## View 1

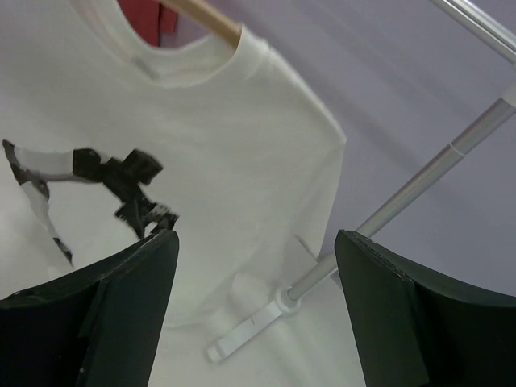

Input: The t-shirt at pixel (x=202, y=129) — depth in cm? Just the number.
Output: 31
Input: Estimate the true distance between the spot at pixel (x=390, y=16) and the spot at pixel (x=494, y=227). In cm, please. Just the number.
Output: 37
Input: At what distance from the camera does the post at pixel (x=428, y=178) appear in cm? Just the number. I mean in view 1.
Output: 36
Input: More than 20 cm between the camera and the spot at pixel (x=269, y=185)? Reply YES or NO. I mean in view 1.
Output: YES
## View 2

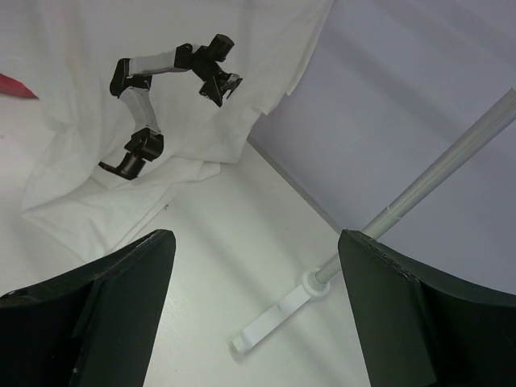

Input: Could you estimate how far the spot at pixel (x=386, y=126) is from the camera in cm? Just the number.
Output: 55
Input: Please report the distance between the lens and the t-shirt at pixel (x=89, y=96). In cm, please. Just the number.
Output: 44
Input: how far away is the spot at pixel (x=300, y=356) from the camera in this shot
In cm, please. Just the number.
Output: 51
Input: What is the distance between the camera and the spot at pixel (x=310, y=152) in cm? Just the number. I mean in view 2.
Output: 68
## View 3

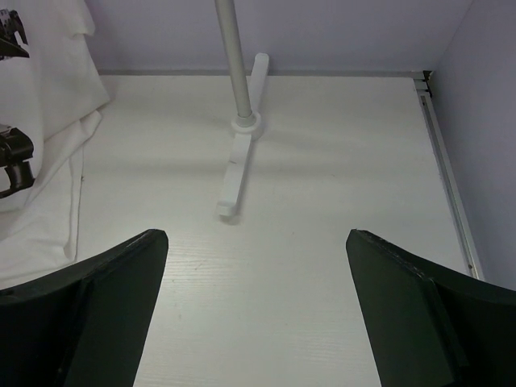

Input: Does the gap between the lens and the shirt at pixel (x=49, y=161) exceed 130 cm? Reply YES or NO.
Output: NO
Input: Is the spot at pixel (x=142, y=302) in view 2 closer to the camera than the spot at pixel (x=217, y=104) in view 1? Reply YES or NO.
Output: YES
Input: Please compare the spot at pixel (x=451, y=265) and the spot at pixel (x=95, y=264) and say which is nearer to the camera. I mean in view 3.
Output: spot at pixel (x=95, y=264)
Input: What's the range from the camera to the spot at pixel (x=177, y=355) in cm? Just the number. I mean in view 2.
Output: 45
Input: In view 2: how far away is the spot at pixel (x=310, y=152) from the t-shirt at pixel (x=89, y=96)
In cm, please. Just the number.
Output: 43
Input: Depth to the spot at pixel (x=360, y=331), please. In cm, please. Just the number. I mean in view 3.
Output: 41
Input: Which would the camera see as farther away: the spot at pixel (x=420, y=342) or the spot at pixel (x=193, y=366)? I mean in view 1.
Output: spot at pixel (x=193, y=366)
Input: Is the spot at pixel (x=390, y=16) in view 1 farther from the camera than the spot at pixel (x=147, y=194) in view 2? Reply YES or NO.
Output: NO
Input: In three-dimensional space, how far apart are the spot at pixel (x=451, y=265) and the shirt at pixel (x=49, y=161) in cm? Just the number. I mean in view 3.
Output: 69
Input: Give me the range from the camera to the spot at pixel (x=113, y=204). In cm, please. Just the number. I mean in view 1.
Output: 37
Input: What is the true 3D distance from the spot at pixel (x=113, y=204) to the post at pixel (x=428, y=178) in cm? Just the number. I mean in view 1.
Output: 36
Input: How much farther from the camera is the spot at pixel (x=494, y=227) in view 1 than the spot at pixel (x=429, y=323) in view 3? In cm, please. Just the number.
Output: 43
